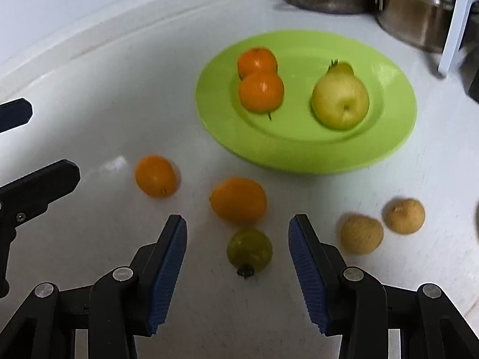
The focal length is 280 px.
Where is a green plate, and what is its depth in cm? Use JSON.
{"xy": [391, 134], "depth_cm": 20.9}
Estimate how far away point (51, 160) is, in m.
0.261
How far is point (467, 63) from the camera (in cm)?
29.9
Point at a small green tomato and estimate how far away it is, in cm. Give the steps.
Pixel: (249, 250)
Edges: (231, 264), (268, 237)
Apparent span = sqrt((268 - 231)^2 + (264 - 237)^2) = 46 px
Actual span ≈ 2.8 cm
Depth = focal length * actual span / apparent span = 280 * 2.8 / 46 = 17.0 cm
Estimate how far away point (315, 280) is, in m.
0.079
